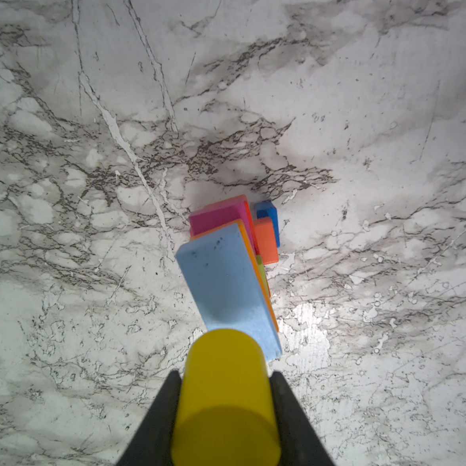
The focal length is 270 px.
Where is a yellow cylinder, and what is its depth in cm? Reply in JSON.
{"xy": [226, 428], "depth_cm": 6.7}
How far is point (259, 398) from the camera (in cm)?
7.4
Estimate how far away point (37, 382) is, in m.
0.283
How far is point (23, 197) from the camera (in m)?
0.233
